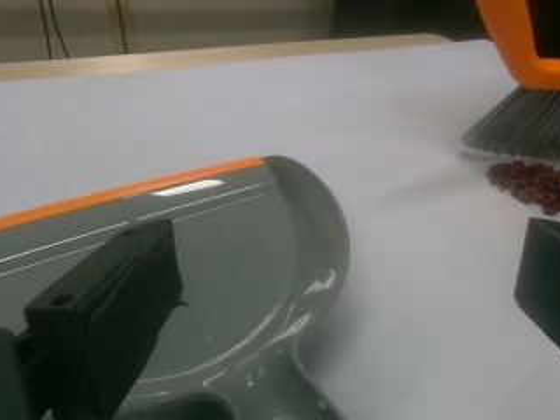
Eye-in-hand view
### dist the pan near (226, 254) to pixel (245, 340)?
It's about 50 mm.

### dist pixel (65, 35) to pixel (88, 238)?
It's about 1297 mm.

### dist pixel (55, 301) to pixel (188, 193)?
It's about 170 mm.

